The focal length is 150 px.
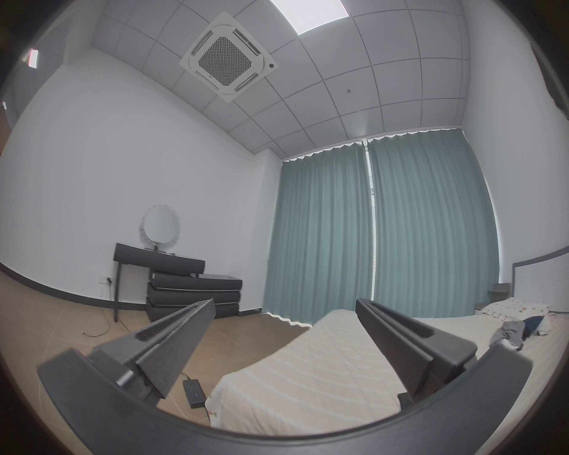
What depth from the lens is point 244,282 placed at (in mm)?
2146

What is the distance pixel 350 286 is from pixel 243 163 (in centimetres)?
269.9

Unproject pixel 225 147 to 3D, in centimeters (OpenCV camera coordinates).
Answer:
(-101.8, -138.6, 238.0)

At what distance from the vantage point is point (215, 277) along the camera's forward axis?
193.9 cm

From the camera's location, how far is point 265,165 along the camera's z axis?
264.2 centimetres

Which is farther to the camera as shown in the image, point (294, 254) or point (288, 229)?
point (288, 229)

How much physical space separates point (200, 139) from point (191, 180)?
0.70 metres

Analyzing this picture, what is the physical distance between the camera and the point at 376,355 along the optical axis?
20.90 inches

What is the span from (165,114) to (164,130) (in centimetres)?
26.6

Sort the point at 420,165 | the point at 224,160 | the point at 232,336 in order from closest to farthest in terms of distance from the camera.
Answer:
the point at 232,336 → the point at 420,165 → the point at 224,160

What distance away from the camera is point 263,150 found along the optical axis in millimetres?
2810

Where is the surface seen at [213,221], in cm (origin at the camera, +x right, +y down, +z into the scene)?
(-106.6, -10.3, 220.1)

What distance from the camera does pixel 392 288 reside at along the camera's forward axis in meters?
1.49

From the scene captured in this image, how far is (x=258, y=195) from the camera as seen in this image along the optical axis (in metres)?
2.48

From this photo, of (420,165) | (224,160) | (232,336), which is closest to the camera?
(232,336)

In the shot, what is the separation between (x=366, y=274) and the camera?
5.569 feet

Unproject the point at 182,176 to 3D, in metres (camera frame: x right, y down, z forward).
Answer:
(-1.378, -0.701, 1.809)

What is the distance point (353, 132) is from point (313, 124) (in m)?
0.65

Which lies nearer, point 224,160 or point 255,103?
point 255,103

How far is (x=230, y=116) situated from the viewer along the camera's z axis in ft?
6.70

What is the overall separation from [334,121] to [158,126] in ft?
8.21

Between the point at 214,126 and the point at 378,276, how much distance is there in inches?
130.49

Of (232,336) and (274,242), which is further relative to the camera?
(274,242)
